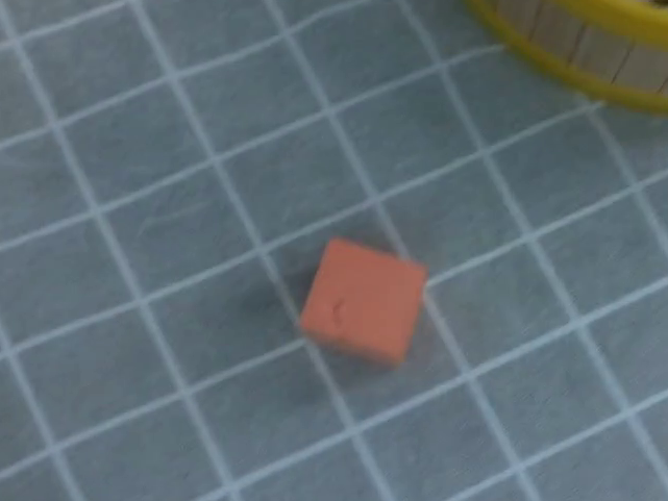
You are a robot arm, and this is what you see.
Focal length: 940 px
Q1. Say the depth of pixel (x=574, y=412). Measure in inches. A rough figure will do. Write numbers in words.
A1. fourteen inches

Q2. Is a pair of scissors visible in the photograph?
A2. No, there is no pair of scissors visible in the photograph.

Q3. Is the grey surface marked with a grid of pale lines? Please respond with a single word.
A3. Yes

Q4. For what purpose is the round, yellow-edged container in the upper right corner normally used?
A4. Holding or storing items

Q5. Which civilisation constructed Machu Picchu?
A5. Machu Picchu was constructed by the Inca civilisation.

